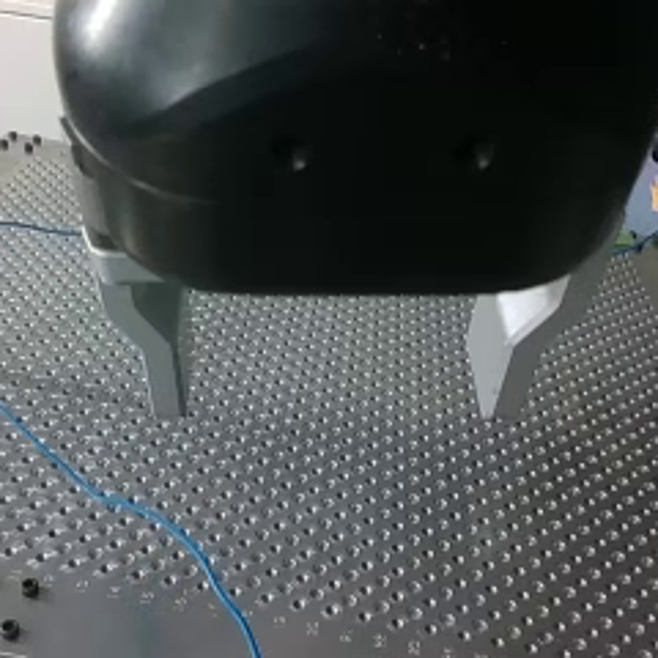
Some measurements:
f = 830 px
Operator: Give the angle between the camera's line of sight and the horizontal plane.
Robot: about 32°
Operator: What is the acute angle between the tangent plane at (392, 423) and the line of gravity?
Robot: about 90°
